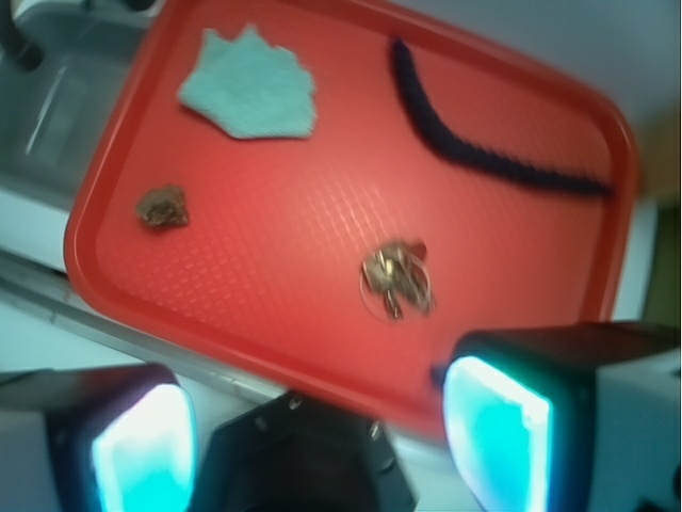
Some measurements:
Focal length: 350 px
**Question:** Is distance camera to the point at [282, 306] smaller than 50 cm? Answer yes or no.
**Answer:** Yes

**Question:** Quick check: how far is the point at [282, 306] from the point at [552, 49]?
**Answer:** About 33.6 cm

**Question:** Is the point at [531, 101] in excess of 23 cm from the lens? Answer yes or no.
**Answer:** Yes

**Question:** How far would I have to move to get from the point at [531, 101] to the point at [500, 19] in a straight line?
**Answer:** About 7.9 cm

